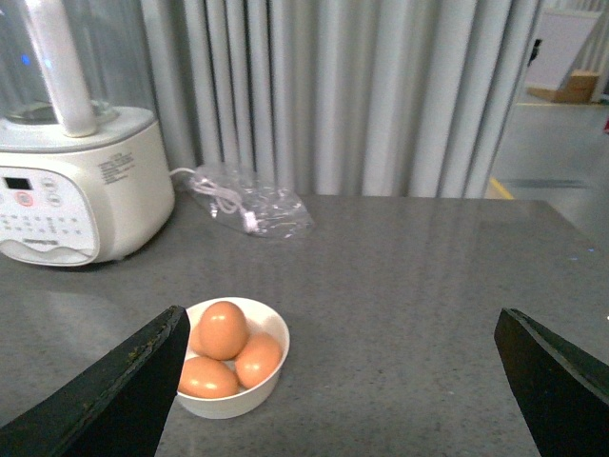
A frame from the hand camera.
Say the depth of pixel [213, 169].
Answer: ~27.7 inches
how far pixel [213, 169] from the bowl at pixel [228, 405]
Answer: ~19.3 inches
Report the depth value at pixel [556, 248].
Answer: ~22.4 inches
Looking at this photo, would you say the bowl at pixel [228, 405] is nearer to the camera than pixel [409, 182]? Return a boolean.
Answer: true
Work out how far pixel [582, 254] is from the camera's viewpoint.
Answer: ~21.9 inches
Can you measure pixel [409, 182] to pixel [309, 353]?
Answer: ~19.1 inches
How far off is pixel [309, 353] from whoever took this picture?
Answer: ~15.2 inches
